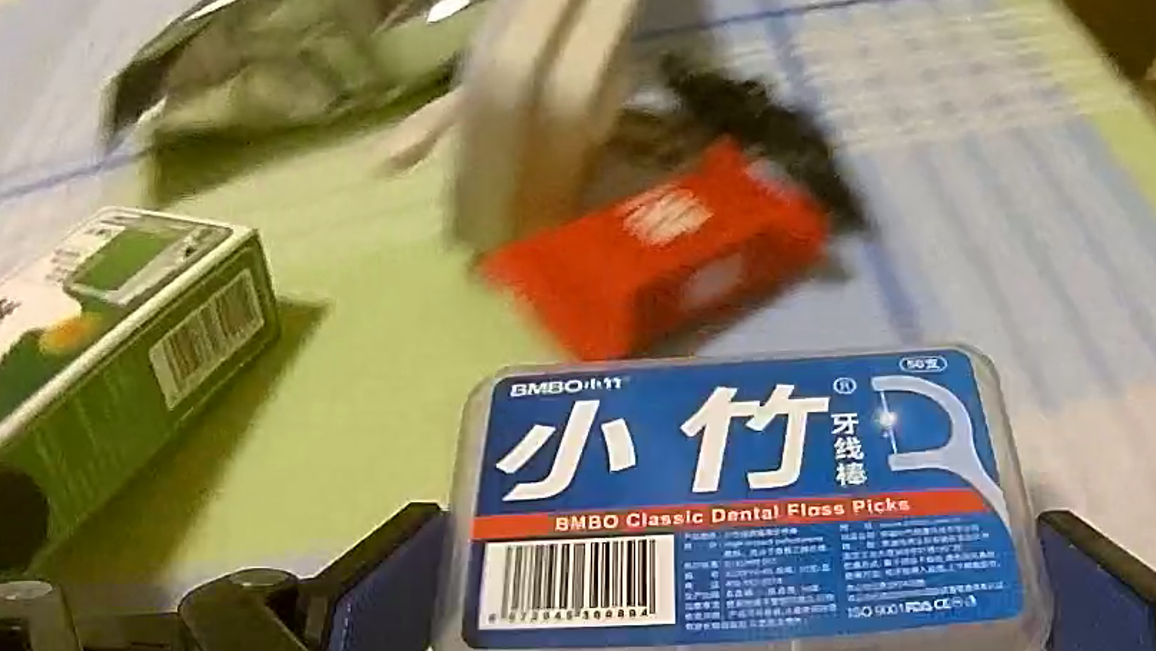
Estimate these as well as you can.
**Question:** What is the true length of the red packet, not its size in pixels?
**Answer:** 0.067 meters

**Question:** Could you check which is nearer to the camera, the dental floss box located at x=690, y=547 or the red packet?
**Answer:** the dental floss box

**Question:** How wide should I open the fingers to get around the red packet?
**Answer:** 0.032 meters

